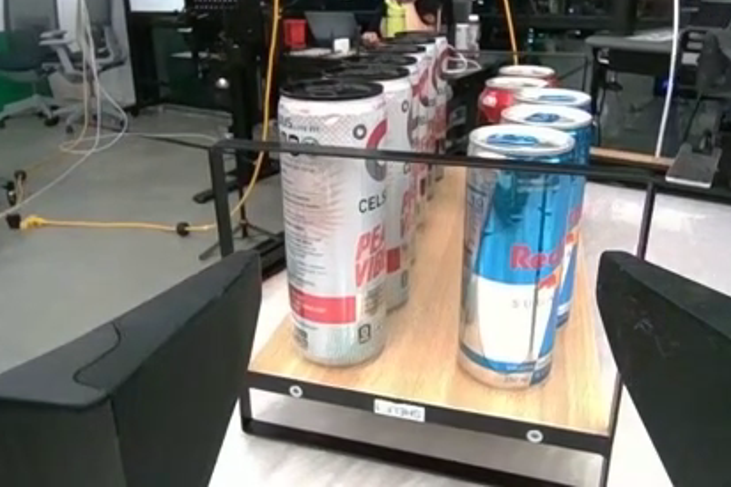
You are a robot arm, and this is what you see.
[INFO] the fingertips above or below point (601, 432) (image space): above
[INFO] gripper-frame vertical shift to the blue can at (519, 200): 2 in down
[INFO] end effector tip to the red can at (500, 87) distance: 16 in
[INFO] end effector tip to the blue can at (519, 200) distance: 7 in
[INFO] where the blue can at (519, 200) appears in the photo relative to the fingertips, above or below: above
